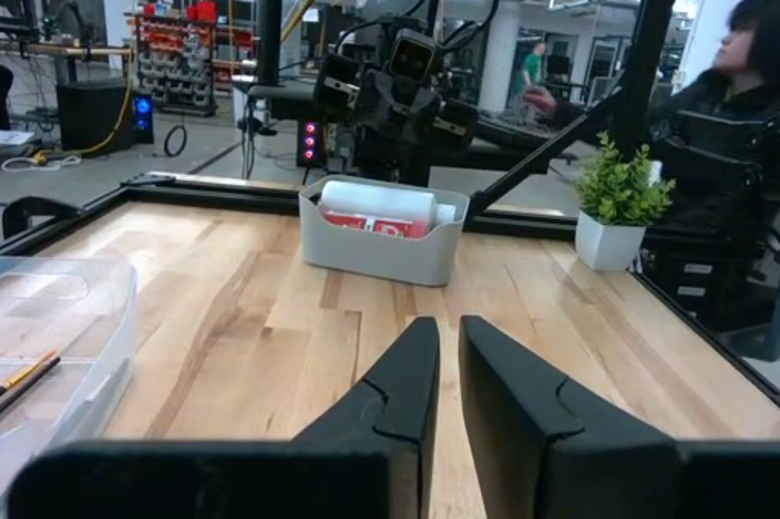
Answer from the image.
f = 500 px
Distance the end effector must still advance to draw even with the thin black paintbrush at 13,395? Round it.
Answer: 0.17 m
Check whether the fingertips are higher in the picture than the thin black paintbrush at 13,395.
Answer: yes
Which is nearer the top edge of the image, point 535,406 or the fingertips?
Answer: the fingertips
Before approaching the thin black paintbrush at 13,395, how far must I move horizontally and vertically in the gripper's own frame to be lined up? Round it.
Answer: 0.27 m left and 0.14 m down
